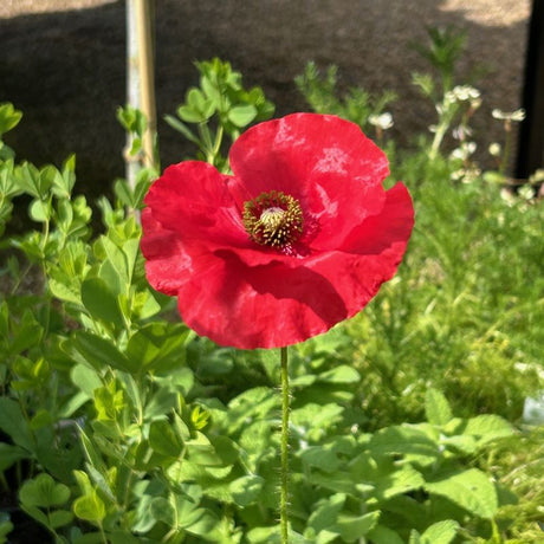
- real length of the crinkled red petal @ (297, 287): 62 millimetres.
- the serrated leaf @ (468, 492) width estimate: 14 millimetres.
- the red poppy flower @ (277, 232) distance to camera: 408 millimetres.
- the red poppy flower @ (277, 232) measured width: 74 millimetres.
